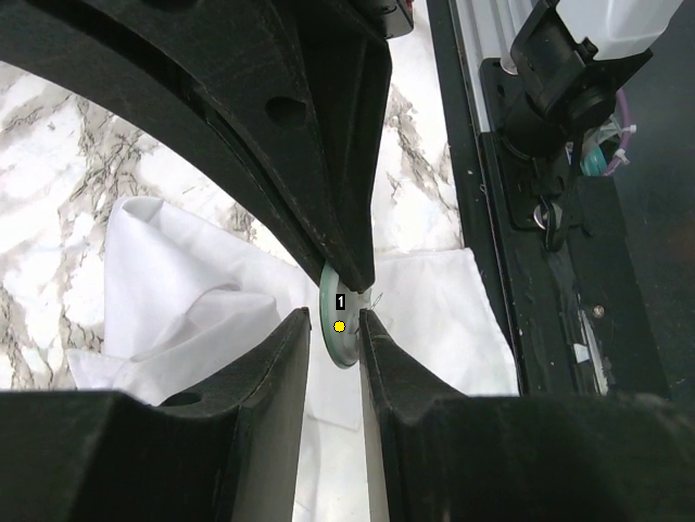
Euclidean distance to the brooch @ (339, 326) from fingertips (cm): 1.5
